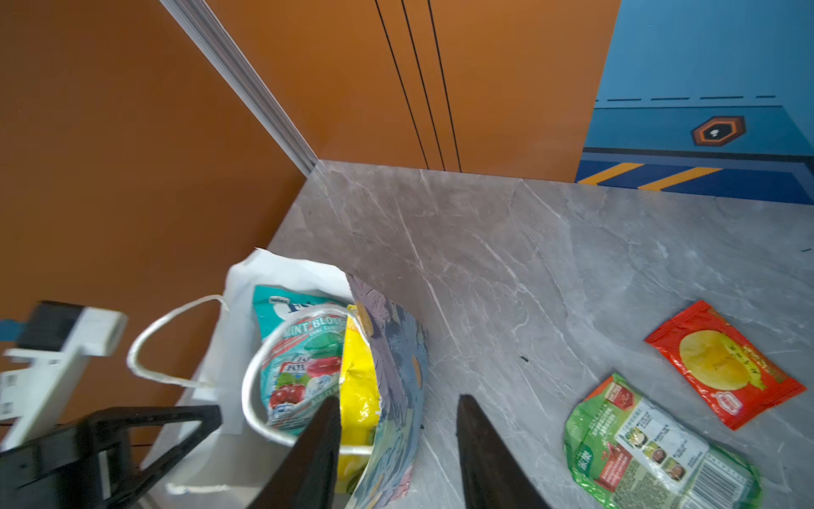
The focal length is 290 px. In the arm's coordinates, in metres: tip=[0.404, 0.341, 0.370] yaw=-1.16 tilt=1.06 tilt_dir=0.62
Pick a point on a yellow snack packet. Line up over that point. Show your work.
Yellow snack packet: pixel (360, 407)
Spot straight below the gripper: (488, 433)
Offset right in the picture ≈ -0.085 m
Offset up in the picture ≈ 0.013 m
Picture right, in the arm's axes = (cos(yaw), sin(yaw)) = (cos(-1.16), sin(-1.16)) = (0.399, -0.917)
Picture up, in the arm's axes = (-sin(yaw), cos(yaw)) = (0.917, 0.399)
Move = offset right × picture right + offset up × picture up = -0.085 × (0.399, -0.917) + 0.013 × (0.917, 0.399) = (-0.022, 0.083) m
New position = tip + move = (0.404, 0.341) + (-0.022, 0.083) = (0.382, 0.424) m
Distance to move = √((-0.022)² + 0.083²) = 0.086 m
Already lined up (within 0.02 m)? 0.086 ≥ 0.02, so no
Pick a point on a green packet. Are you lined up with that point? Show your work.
Green packet: pixel (640, 462)
Spot straight below the gripper: (488, 433)
Offset right in the picture ≈ 0.158 m
Offset up in the picture ≈ -0.024 m
Picture right, in the arm's axes = (cos(yaw), sin(yaw)) = (cos(-1.16), sin(-1.16)) = (0.399, -0.917)
Picture up, in the arm's axes = (-sin(yaw), cos(yaw)) = (0.917, 0.399)
Move = offset right × picture right + offset up × picture up = 0.158 × (0.399, -0.917) + (-0.024) × (0.917, 0.399) = (0.041, -0.154) m
New position = tip + move = (0.404, 0.341) + (0.041, -0.154) = (0.445, 0.187) m
Distance to move = √(0.041² + (-0.154)²) = 0.159 m
Lined up (within 0.02 m)? 0.159 ≥ 0.02, so no
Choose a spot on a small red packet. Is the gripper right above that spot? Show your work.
Small red packet: pixel (736, 378)
Spot straight below the gripper: (488, 433)
Offset right in the picture ≈ 0.272 m
Offset up in the picture ≈ 0.049 m
Picture right, in the arm's axes = (cos(yaw), sin(yaw)) = (cos(-1.16), sin(-1.16)) = (0.399, -0.917)
Picture up, in the arm's axes = (-sin(yaw), cos(yaw)) = (0.917, 0.399)
Move = offset right × picture right + offset up × picture up = 0.272 × (0.399, -0.917) + 0.049 × (0.917, 0.399) = (0.153, -0.230) m
New position = tip + move = (0.404, 0.341) + (0.153, -0.230) = (0.557, 0.111) m
Distance to move = √(0.153² + (-0.230)²) = 0.276 m
Lined up (within 0.02 m)? 0.276 ≥ 0.02, so no
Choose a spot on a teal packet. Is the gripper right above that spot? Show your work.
Teal packet: pixel (301, 366)
Spot straight below the gripper: (488, 433)
Offset right in the picture ≈ -0.161 m
Offset up in the picture ≈ 0.049 m
Picture right, in the arm's axes = (cos(yaw), sin(yaw)) = (cos(-1.16), sin(-1.16)) = (0.399, -0.917)
Picture up, in the arm's axes = (-sin(yaw), cos(yaw)) = (0.917, 0.399)
Move = offset right × picture right + offset up × picture up = -0.161 × (0.399, -0.917) + 0.049 × (0.917, 0.399) = (-0.019, 0.167) m
New position = tip + move = (0.404, 0.341) + (-0.019, 0.167) = (0.385, 0.508) m
Distance to move = √((-0.019)² + 0.167²) = 0.168 m
Lined up (within 0.02 m)? 0.168 ≥ 0.02, so no
